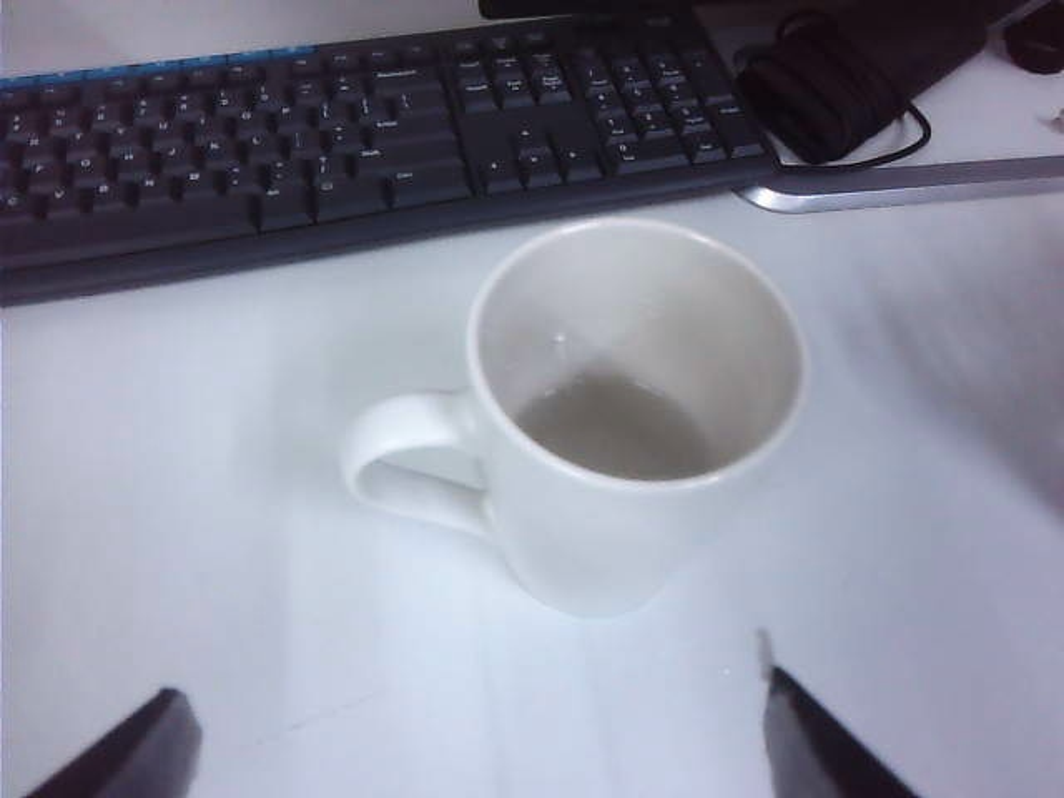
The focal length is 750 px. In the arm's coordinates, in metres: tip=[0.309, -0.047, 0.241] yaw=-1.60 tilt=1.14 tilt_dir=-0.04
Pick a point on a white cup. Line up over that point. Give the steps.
White cup: at (635, 418)
Where the gripper would land: below the image
Gap right in the image ≈ 0.044 m
Gap up in the image ≈ 0.130 m
Image right, in the arm's axes = (cos(yaw), sin(yaw)) = (cos(-1.60), sin(-1.60)) = (-0.029, -1.000)
Image up, in the arm's axes = (-sin(yaw), cos(yaw)) = (1.000, -0.029)
Move = gap right * image right + gap up * image up = 0.044 * (-0.029, -1.000) + 0.130 * (1.000, -0.029) = (0.129, -0.048) m
Goal = tip + move = (0.309, -0.047) + (0.129, -0.048) = (0.438, -0.095) m
Distance to move = sqrt(0.129^2 + (-0.048)^2) = 0.138 m
Lined up before the move (within 0.02 m)? 0.138 >= 0.02, so no
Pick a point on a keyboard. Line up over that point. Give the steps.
Keyboard: at (334, 135)
Where the gripper would land: below the image
Gap right in the image ≈ -0.093 m
Gap up in the image ≈ 0.289 m
Image right, in the arm's axes = (cos(yaw), sin(yaw)) = (cos(-1.60), sin(-1.60)) = (-0.029, -1.000)
Image up, in the arm's axes = (-sin(yaw), cos(yaw)) = (1.000, -0.029)
Move = gap right * image right + gap up * image up = -0.093 * (-0.029, -1.000) + 0.289 * (1.000, -0.029) = (0.292, 0.085) m
Goal = tip + move = (0.309, -0.047) + (0.292, 0.085) = (0.601, 0.038) m
Distance to move = sqrt(0.292^2 + 0.085^2) = 0.304 m
Lined up before the move (within 0.02 m)? 0.304 >= 0.02, so no
